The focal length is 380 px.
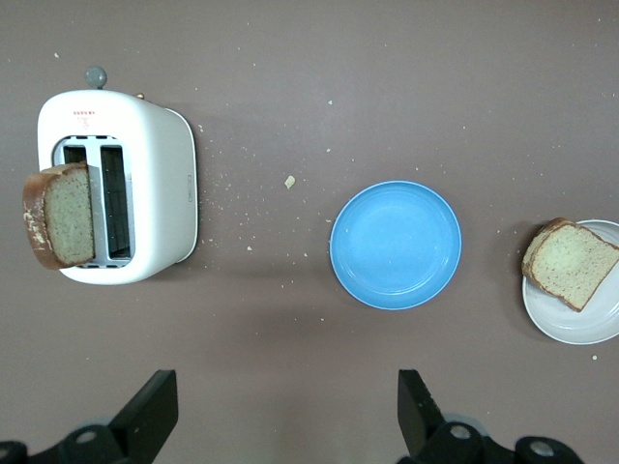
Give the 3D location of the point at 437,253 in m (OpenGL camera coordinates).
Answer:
(0.194, -0.027, -0.580)

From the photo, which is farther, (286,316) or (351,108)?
(286,316)

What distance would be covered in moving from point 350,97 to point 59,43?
43.4 centimetres

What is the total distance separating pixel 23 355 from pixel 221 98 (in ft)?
1.758

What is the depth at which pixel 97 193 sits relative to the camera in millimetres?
423

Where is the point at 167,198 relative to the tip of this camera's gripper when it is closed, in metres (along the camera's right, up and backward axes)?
(-0.165, 0.108, -0.289)

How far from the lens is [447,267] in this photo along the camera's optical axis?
57.6 cm

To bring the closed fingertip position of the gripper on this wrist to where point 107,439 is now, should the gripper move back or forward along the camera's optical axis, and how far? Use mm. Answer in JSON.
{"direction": "back", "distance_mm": 62}

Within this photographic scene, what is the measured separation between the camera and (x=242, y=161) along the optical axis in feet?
1.867

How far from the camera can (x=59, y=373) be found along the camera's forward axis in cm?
62.4

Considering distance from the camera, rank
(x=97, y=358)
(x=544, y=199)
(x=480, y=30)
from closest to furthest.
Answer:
(x=480, y=30), (x=544, y=199), (x=97, y=358)

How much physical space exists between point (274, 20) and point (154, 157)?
0.278 metres

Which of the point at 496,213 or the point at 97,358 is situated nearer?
the point at 496,213

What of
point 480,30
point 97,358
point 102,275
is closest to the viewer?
point 102,275

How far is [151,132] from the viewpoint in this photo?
422mm

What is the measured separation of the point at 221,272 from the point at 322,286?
0.530 ft

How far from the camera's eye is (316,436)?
2.093ft

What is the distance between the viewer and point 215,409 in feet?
2.075

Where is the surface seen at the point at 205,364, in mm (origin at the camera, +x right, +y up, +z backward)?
(-178, -214, -620)

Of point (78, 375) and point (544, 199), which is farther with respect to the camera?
point (78, 375)

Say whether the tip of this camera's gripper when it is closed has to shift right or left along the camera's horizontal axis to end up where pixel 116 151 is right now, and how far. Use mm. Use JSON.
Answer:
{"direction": "left", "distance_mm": 216}

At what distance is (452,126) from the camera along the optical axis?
56.0cm

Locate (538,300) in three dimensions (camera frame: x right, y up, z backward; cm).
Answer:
(35.7, -10.1, -58.8)

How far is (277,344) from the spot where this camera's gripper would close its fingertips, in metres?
0.466

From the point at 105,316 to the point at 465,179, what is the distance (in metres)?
0.614

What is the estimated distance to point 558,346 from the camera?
0.611 meters

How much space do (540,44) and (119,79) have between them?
620 mm
